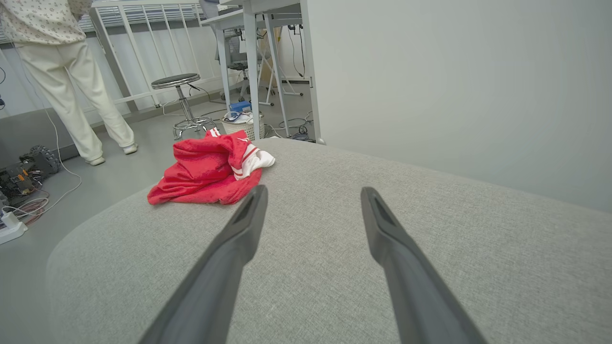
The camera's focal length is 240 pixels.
Prompt: nearer the camera? the person at (56, 78) or the surface at (484, 76)
Response: the surface at (484, 76)

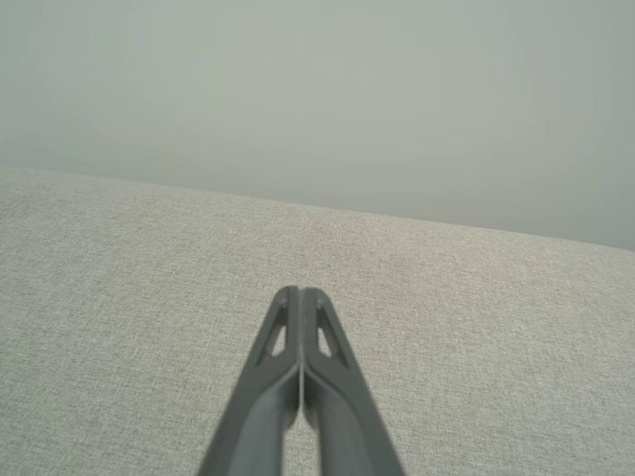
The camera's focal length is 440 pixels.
Prompt: nearer the camera? the surface at (121, 203) or the surface at (543, 79)
Response: the surface at (121, 203)

